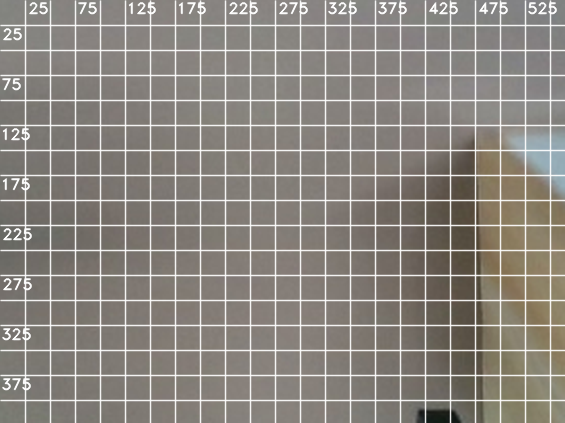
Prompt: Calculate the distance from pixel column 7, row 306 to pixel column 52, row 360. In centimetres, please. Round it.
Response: about 5 centimetres

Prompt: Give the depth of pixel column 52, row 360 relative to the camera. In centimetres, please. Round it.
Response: about 62 centimetres

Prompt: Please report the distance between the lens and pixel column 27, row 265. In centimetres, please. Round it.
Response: about 59 centimetres

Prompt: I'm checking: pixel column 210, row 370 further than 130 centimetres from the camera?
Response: nope

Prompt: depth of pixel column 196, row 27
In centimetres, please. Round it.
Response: about 53 centimetres

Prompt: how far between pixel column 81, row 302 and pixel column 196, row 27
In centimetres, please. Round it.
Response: about 23 centimetres

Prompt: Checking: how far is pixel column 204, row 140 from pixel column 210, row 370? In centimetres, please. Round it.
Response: about 18 centimetres

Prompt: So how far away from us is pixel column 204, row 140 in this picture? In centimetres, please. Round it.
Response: about 56 centimetres

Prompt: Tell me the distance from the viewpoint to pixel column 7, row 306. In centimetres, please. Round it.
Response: about 60 centimetres

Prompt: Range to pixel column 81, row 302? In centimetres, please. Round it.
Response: about 60 centimetres

